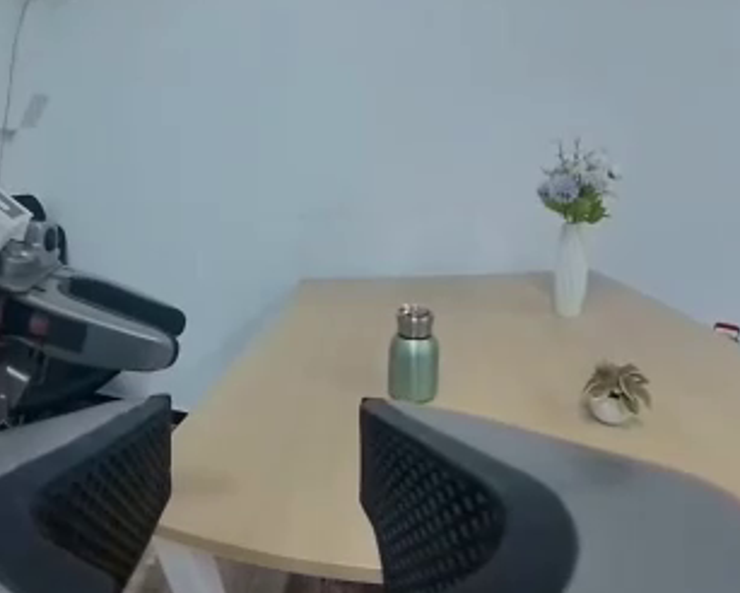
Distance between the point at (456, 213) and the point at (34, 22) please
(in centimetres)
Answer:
223.1
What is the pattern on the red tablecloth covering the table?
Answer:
There is no tablecloth; the tabletop is bare.
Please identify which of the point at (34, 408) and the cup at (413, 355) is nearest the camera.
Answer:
cup at (413, 355)
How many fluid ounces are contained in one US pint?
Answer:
One US pint contains 16 US fluid ounces.
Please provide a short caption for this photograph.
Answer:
Robot gripper facing a sparsely decorated table
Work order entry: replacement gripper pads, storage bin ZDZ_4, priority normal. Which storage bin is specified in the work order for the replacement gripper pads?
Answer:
ZDZ_4
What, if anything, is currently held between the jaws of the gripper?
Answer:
Nothing; the jaws are empty.
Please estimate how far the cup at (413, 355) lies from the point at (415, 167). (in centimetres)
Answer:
86.6
